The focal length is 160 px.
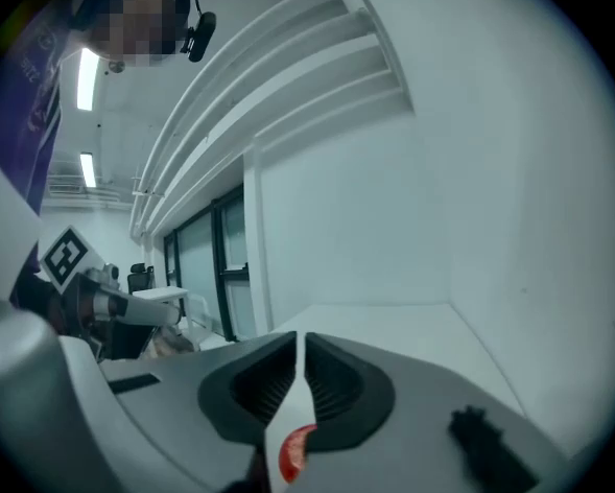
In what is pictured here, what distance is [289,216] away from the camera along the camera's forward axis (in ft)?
2.798

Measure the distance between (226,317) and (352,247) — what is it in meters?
1.728

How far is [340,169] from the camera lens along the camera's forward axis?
0.706 meters

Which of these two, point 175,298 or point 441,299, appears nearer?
point 441,299

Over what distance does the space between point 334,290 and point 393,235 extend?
0.359 metres

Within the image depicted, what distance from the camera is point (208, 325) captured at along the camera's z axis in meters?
1.980

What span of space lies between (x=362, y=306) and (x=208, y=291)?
210.5cm

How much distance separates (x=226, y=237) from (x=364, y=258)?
5.157 feet

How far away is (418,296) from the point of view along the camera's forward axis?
54.2 cm

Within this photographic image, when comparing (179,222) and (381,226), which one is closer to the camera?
(381,226)

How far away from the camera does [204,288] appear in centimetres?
197.8

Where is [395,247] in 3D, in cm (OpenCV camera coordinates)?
(35.4, 0.0, 59.2)

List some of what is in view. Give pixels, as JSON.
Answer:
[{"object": "apple", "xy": [293, 452]}]

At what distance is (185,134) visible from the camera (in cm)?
157.2

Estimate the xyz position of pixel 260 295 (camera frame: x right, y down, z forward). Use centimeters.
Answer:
(-28.8, 29.8, 91.5)

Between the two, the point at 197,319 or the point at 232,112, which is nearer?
the point at 232,112

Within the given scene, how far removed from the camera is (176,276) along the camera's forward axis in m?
2.435

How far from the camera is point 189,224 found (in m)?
2.190
